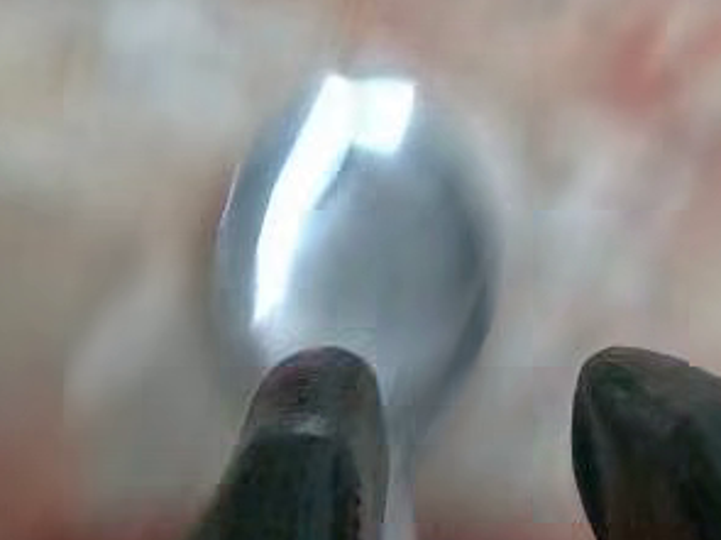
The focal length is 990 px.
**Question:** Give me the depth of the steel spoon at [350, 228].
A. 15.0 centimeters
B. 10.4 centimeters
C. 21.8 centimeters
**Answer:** A. 15.0 centimeters

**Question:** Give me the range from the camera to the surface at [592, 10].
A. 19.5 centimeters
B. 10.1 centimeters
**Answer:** A. 19.5 centimeters

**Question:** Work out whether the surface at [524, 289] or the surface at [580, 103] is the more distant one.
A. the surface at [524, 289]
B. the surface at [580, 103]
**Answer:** B. the surface at [580, 103]

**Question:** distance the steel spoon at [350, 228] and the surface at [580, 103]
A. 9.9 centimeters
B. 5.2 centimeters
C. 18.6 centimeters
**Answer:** B. 5.2 centimeters

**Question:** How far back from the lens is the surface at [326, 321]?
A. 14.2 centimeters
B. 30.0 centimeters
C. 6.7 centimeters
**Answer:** A. 14.2 centimeters

